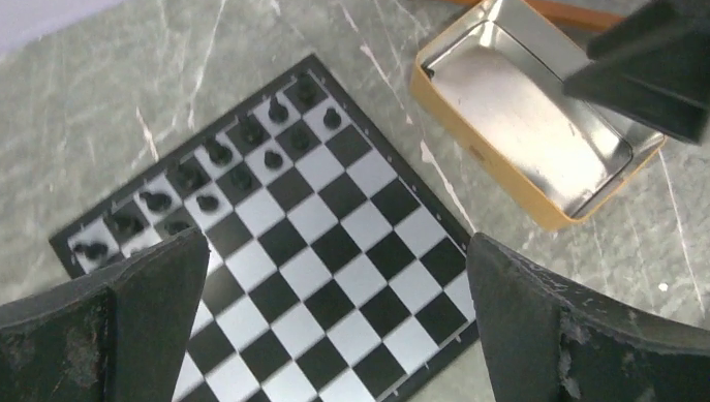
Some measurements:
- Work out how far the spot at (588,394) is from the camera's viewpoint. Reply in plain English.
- The spot at (588,394) lies at roughly 74 millimetres from the camera.
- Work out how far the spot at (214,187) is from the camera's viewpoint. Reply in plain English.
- The spot at (214,187) lies at roughly 383 millimetres from the camera.
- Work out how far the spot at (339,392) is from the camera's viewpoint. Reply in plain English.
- The spot at (339,392) lies at roughly 347 millimetres from the camera.
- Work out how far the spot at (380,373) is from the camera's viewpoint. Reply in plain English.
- The spot at (380,373) lies at roughly 350 millimetres from the camera.
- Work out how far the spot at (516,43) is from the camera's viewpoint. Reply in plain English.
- The spot at (516,43) lies at roughly 425 millimetres from the camera.
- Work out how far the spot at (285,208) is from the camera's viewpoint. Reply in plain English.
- The spot at (285,208) lies at roughly 379 millimetres from the camera.
